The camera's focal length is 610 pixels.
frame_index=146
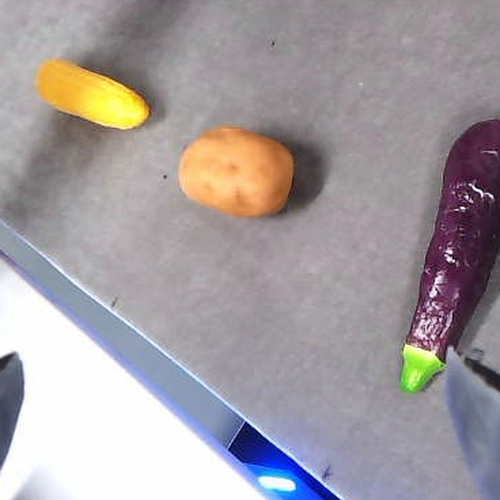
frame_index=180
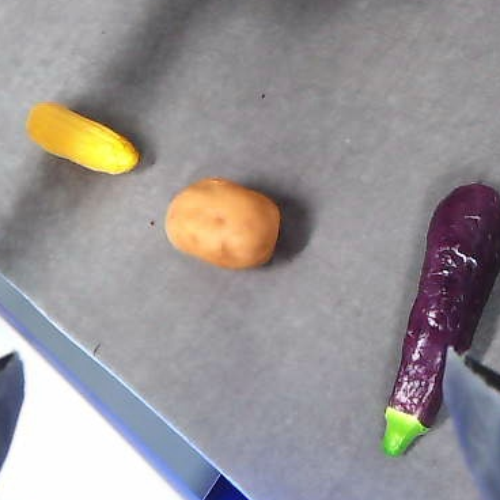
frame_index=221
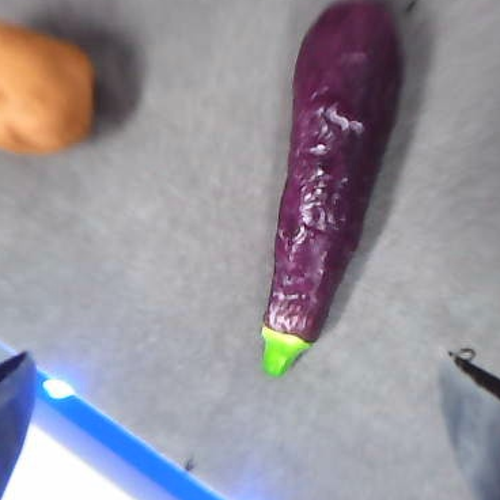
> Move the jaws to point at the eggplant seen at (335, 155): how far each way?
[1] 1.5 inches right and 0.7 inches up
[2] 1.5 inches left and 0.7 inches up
[1] 1.5 inches right and 0.7 inches up
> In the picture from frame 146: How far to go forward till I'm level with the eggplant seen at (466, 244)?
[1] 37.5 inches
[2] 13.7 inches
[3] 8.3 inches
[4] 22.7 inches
[3] 8.3 inches
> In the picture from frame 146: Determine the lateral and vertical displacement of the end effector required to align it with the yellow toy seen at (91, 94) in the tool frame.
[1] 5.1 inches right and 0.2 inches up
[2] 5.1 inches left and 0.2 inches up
[2] 5.1 inches left and 0.2 inches up
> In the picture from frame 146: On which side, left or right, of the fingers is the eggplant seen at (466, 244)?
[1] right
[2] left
[1] right
